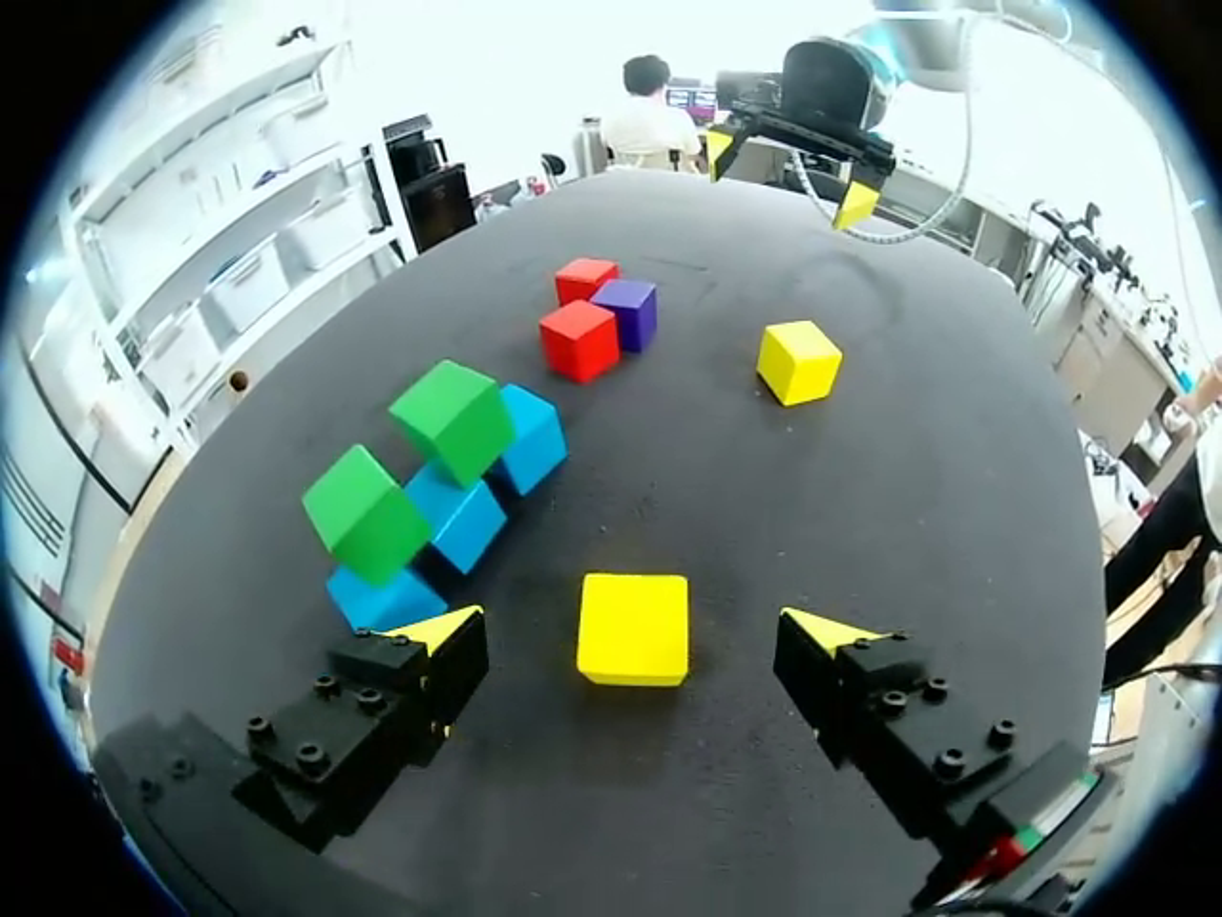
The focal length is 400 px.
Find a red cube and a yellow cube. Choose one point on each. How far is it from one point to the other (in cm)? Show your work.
Red cube: pixel (579, 333), depth ≈ 19.0 cm
Yellow cube: pixel (634, 616), depth ≈ 10.7 cm
Gap in the image plane ≈ 11.0 cm
Depth gap = 19.0 − 10.7 = 8.3 cm
Total distance = √(gap in the image plane² + depth gap²) = √(11.0² + 8.3²) = 13.8 cm
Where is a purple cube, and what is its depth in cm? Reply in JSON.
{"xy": [631, 297], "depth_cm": 20.8}
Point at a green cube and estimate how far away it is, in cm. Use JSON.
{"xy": [455, 415], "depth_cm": 11.8}
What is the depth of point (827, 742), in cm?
6.5
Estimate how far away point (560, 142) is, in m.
1.98
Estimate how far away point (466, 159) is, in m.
1.59
